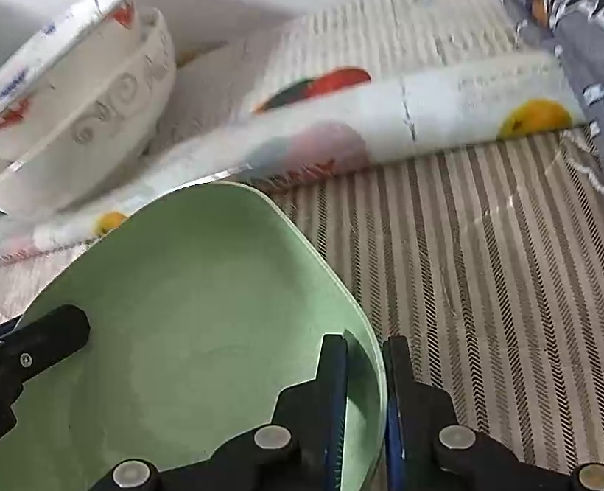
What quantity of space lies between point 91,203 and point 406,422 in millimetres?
265

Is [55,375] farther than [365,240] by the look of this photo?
No

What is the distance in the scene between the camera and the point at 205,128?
30.7 centimetres

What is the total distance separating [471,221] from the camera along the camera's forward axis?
19.8cm

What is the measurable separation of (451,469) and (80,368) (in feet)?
0.519

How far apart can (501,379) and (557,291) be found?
44 mm

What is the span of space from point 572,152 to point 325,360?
172 millimetres

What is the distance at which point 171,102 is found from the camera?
1.129ft

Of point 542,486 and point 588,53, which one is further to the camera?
point 588,53

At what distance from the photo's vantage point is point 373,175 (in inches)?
9.08

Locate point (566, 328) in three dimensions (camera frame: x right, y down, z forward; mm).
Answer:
(104, 34, 157)

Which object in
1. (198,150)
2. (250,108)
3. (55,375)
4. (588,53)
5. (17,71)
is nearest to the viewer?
(588,53)

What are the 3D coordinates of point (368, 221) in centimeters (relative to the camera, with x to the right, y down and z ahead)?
(3.2, -1.2, 21.9)

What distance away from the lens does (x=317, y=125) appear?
22.3 cm

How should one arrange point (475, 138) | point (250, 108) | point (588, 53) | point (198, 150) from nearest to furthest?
1. point (588, 53)
2. point (475, 138)
3. point (198, 150)
4. point (250, 108)

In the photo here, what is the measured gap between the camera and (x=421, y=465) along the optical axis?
0.072m

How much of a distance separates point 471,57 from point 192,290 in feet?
0.690

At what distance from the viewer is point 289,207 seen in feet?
0.792

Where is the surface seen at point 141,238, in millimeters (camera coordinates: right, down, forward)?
(-66, -3, 178)

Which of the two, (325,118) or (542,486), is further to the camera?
(325,118)

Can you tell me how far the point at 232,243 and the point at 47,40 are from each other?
325 millimetres

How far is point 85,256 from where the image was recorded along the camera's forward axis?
0.173 m

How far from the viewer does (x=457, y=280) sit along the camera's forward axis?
0.186 meters
